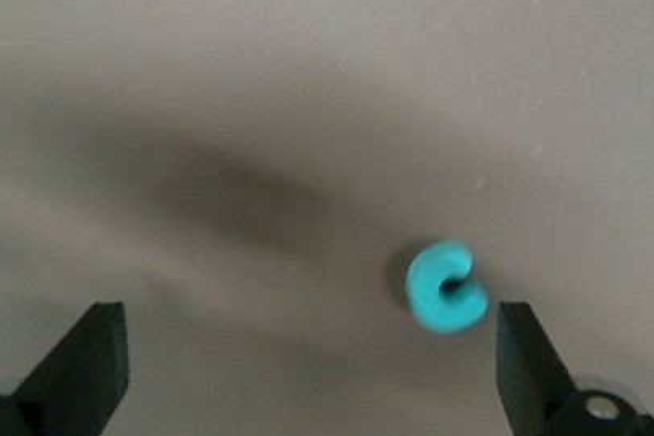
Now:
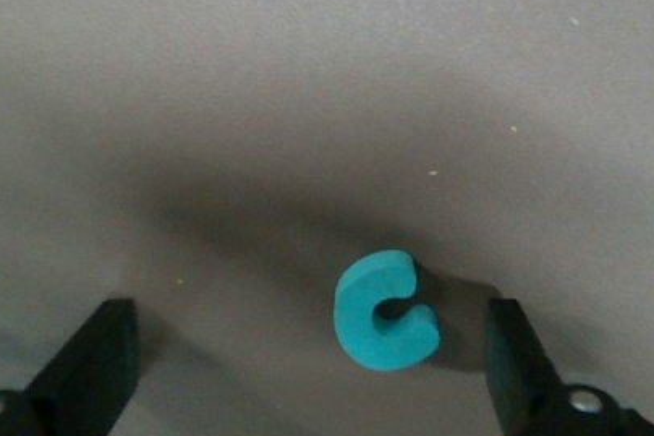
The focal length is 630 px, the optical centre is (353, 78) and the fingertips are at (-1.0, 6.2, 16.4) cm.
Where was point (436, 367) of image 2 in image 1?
[480, 327]
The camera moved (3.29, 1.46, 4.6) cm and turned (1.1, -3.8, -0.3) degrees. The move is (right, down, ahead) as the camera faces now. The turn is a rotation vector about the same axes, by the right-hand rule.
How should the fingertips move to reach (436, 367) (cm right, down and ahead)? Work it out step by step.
In image 1: (480, 327)
Lens distortion: small
Corrected for the turn = (480, 327) rotated by (-1.1, 3.8, 0.3) degrees = (524, 346)
Disparity in x = 524 - 436 = 88 px
Pixels from centre = 524 - 353 = 171 px
Depth = (focal length * move right - pixels from centre * move ahead) / disparity = (630 * 3.29 - 171 * 4.6) / 88 = (2072.7 - 786.6) / 88 = 1286.1 / 88 = 14.6 cm
Right of the camera = (x - centre x) * depth / focal length = (436 - 353) * 14.6 / 630 = 1.9 cm
Down from the camera = (y - centre y) * depth / focal length = (367 - 78) * 14.6 / 630 = 6.7 cm
From the fingertips = (right, down, depth) - fingertips = (1.9, 6.7, 14.6) - (-1.0, 6.2, 16.4) = (2.9, 0.5, -1.8) cm
Is that point where the fingertips would close? maybe
